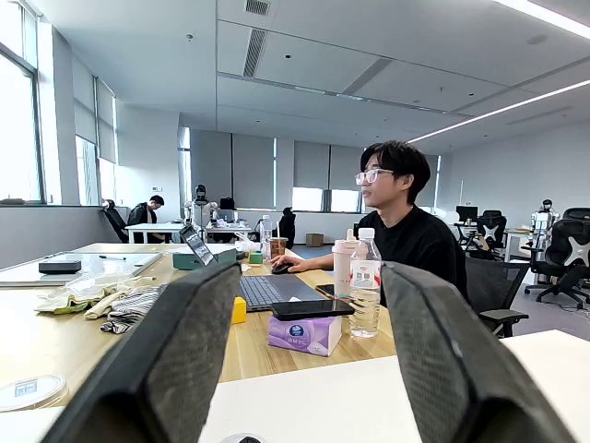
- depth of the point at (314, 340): 494mm.
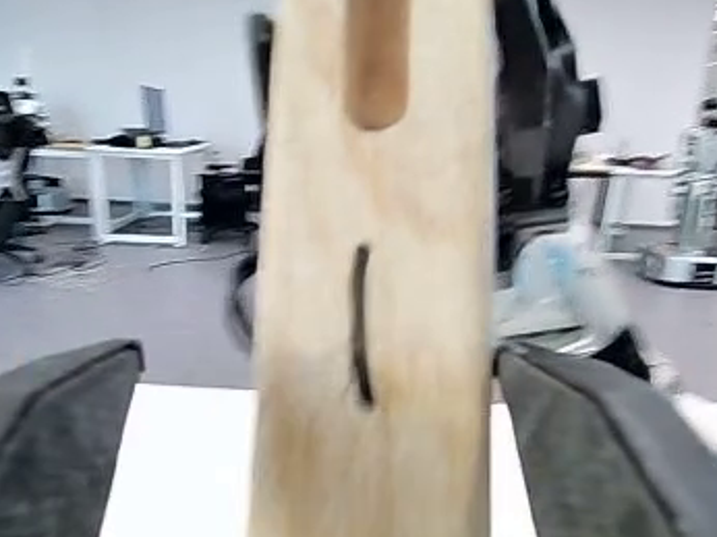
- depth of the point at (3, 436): 61mm.
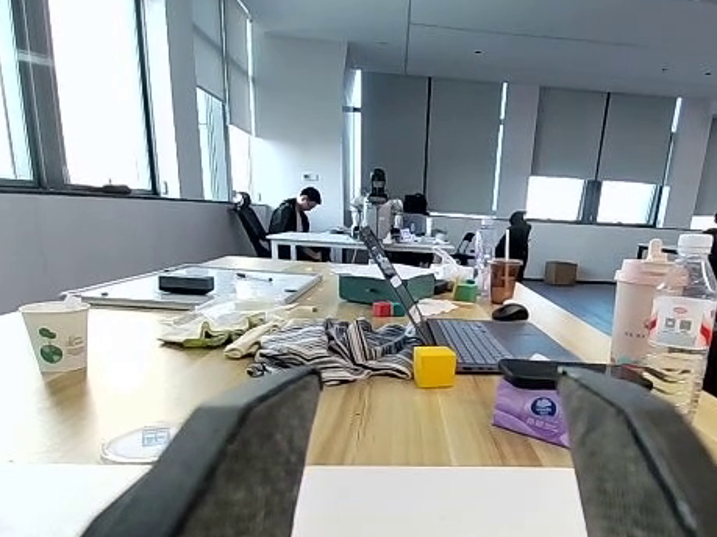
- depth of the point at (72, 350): 601mm.
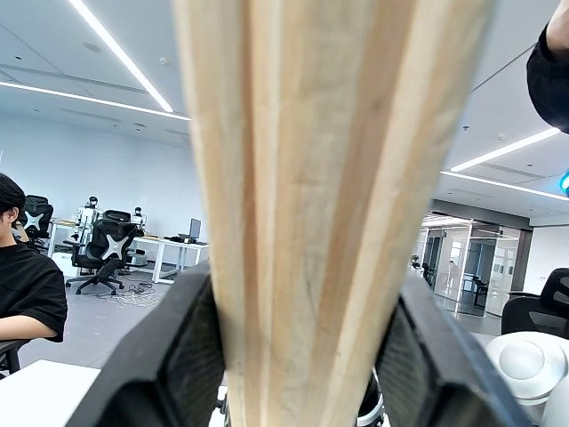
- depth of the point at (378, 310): 64mm.
